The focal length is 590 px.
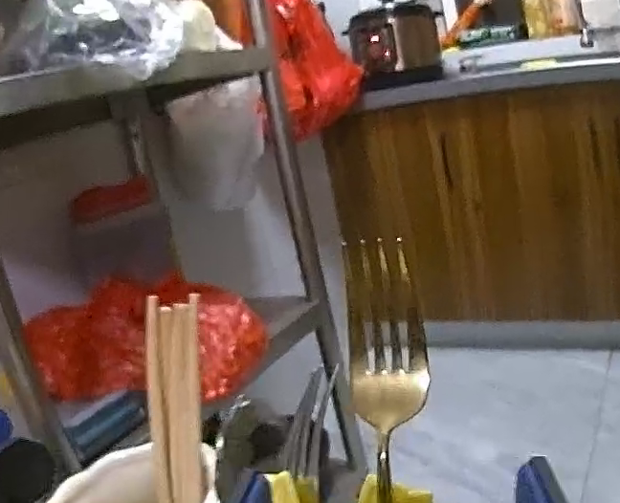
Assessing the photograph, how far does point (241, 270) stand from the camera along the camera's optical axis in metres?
1.38

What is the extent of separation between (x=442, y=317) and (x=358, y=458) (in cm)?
72.6

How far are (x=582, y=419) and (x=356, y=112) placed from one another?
1002 millimetres

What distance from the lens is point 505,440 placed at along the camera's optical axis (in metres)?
1.21

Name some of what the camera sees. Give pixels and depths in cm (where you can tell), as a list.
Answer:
- chopsticks (172,408): 21.2 cm
- steel shelf rack (60,85): 58.2 cm
- gold fork (389,372)

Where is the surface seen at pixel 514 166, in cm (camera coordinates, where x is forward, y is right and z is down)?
(145.6, 52.0, -22.9)

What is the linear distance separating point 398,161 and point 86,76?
44.33 inches

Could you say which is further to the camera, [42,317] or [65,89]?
[42,317]

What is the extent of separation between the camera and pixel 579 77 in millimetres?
1289

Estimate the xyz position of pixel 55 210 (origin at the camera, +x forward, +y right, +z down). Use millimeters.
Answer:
(974, -451, -82)

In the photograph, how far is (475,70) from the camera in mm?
1787

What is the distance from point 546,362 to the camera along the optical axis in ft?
4.89

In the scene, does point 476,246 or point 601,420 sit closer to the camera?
point 601,420

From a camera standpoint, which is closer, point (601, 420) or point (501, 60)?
point (601, 420)

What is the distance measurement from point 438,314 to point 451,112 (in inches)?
23.36

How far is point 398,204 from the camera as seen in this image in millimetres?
1664

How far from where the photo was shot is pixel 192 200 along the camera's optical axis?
121.4cm

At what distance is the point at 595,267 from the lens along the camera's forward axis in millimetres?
1417
